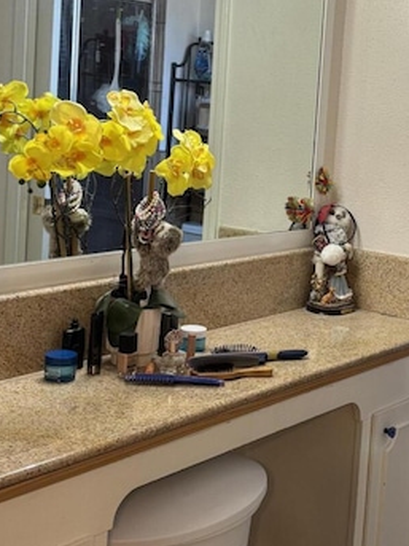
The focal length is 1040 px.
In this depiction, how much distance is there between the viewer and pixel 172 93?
248 cm

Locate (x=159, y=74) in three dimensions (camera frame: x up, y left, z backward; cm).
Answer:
(47, 10, -244)

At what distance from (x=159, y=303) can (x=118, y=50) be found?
572 millimetres

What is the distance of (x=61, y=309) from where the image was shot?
7.33 feet

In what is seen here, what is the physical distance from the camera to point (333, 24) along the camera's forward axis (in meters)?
2.90

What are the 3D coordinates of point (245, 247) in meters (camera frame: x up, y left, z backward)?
(0.07, -0.11, -2.78)

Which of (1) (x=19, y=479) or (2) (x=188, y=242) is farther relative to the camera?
(2) (x=188, y=242)

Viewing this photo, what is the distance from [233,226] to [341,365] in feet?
1.72

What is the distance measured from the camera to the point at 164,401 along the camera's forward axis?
207cm

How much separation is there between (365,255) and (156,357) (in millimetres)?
947

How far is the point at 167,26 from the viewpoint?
7.95 ft

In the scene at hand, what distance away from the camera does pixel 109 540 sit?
1.99 metres

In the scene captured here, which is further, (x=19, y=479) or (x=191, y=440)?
(x=191, y=440)

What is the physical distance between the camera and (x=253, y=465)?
2330mm

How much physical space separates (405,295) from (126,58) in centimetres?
108

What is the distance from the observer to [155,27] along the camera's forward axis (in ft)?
7.83

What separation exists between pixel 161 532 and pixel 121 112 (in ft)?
2.71

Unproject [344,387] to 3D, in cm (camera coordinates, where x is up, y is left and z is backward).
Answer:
(-27, -33, -247)

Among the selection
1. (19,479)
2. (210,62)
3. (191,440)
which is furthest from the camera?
(210,62)

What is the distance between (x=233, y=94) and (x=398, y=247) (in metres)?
0.67

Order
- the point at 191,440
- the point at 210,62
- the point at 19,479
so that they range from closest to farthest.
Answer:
the point at 19,479
the point at 191,440
the point at 210,62

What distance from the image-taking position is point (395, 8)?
2.84 m

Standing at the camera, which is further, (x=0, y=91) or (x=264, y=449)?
(x=264, y=449)
